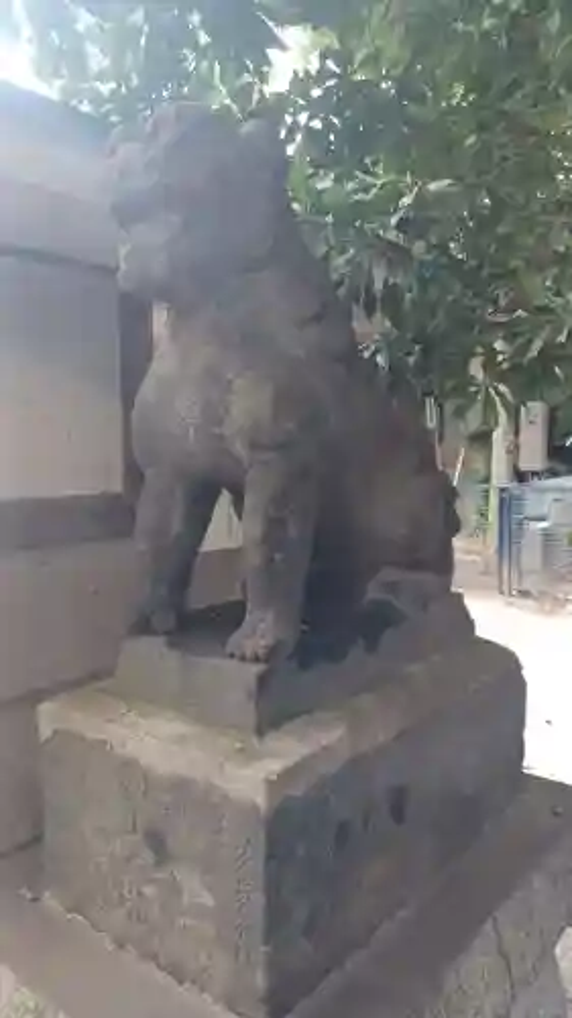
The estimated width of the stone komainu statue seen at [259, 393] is 1.1 ft.
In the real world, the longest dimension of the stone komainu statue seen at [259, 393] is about 2.6 ft.
